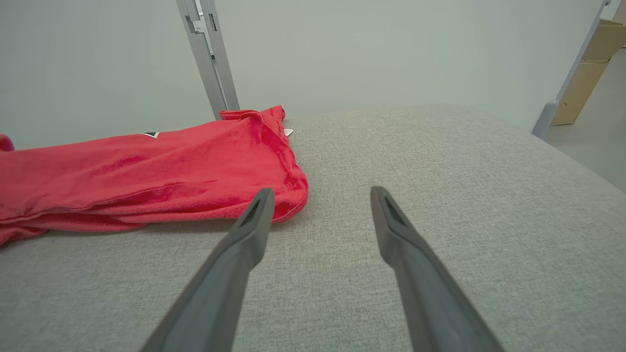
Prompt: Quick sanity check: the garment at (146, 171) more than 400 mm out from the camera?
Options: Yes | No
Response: No

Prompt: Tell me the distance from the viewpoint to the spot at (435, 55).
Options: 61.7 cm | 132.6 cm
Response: 61.7 cm

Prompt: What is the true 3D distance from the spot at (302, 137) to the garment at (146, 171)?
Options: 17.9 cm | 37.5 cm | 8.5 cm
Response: 17.9 cm

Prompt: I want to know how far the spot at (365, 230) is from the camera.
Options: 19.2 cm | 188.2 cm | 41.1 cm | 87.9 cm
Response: 19.2 cm

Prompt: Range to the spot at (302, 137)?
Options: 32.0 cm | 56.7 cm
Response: 32.0 cm

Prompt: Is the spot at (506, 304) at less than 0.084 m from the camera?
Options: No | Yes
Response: No

